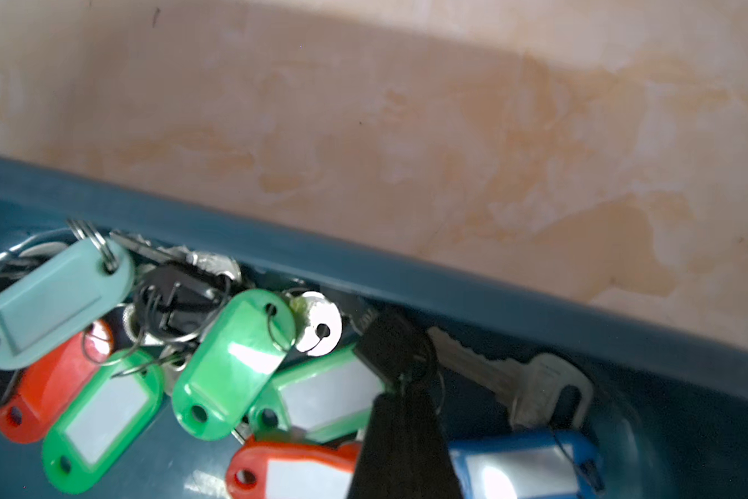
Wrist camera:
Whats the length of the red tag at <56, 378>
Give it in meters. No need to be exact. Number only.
0.05

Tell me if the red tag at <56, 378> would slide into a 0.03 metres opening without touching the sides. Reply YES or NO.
YES

